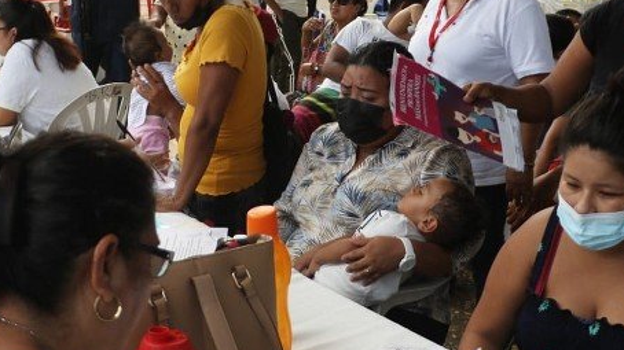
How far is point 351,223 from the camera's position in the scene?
2879mm

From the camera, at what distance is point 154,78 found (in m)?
3.46

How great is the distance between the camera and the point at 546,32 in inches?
129

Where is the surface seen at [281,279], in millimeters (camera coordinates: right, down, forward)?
(-65, 218, 2069)

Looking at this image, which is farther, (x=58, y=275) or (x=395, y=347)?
(x=395, y=347)

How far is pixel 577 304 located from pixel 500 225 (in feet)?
4.12

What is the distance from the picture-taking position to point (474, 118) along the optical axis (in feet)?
9.00

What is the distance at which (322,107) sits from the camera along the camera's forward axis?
431 centimetres

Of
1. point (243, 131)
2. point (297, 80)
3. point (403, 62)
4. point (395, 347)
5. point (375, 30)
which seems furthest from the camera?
point (297, 80)

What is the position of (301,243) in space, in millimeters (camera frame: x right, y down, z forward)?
(-31, 206, 2984)

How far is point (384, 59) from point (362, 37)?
257 centimetres

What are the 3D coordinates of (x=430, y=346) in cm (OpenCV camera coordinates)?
(24, 35, 206)

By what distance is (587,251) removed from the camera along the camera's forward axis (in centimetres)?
211

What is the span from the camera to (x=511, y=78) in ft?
10.9

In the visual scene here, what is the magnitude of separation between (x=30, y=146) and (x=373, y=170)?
174cm

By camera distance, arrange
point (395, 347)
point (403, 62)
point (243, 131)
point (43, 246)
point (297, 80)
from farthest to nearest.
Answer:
point (297, 80)
point (243, 131)
point (403, 62)
point (395, 347)
point (43, 246)

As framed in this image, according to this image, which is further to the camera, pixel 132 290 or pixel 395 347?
pixel 395 347

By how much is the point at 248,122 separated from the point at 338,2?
9.92 ft

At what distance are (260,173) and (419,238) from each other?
85cm

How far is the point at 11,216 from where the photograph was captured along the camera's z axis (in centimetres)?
116

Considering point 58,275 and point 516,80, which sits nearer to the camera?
point 58,275

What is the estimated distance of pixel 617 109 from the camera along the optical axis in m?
2.06

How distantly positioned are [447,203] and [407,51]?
678mm
